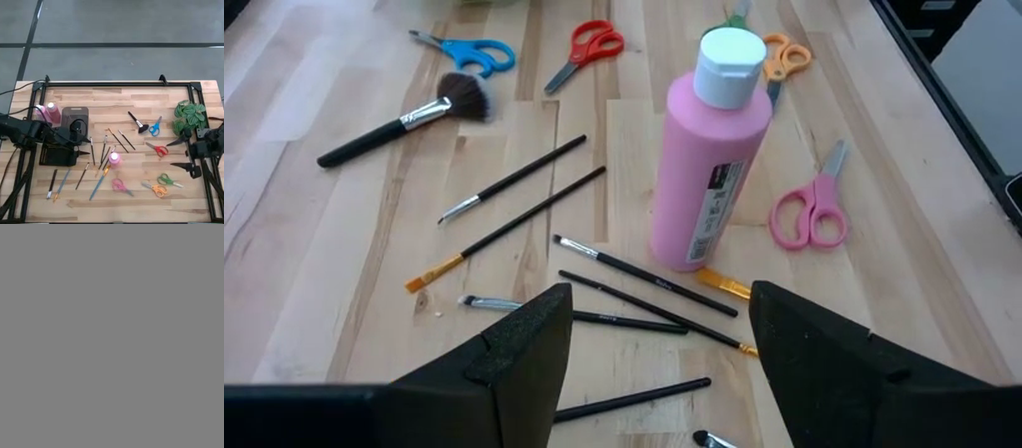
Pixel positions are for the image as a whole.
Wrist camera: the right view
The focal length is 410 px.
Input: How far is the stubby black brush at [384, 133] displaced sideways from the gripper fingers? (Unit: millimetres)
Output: 220 millimetres left.
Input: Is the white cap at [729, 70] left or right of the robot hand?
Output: Right.
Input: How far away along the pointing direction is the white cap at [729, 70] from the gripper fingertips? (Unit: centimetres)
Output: 7.6 centimetres.
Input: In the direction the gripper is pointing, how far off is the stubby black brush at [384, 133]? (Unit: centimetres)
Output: 25.5 centimetres.
